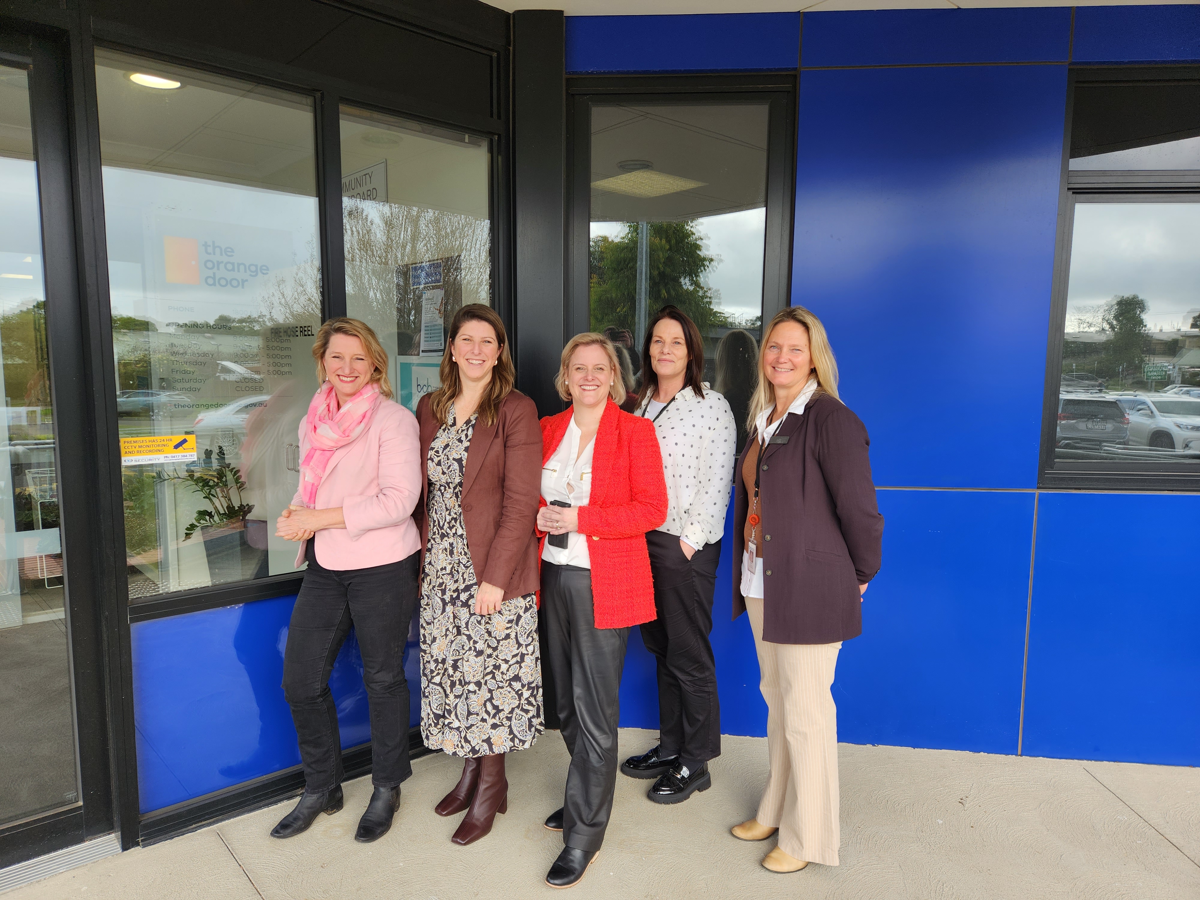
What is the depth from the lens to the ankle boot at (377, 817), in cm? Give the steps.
Edge pixels: (392, 786), (367, 843)
True size parallel to the image plane ≈ 20.2 cm
Size in pixels = √((392 − 367)² + (843 − 786)²) = 62 px
Focal length ≈ 800 px
Depth = focal length × true size ÷ size in pixels = 800 × 20.2 ÷ 62 = 260.6 cm
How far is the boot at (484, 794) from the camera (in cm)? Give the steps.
Edge pixels: (503, 753), (471, 843)
True size parallel to the image plane ≈ 31.1 cm
Size in pixels = √((503 − 471)² + (843 − 753)²) = 96 px
Depth = focal length × true size ÷ size in pixels = 800 × 31.1 ÷ 96 = 259.2 cm
